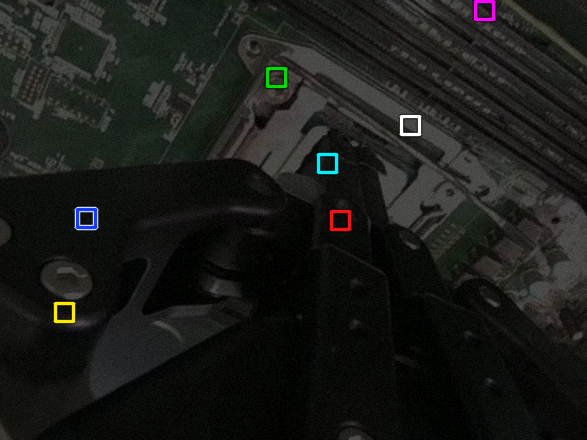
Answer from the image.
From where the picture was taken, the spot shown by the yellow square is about 0.066 meters away.
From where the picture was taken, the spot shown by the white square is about 0.188 meters away.
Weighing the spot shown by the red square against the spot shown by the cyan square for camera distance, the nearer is the spot shown by the red square.
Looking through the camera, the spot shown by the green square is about 0.175 meters away.
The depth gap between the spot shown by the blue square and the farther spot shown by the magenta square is 0.083 meters.
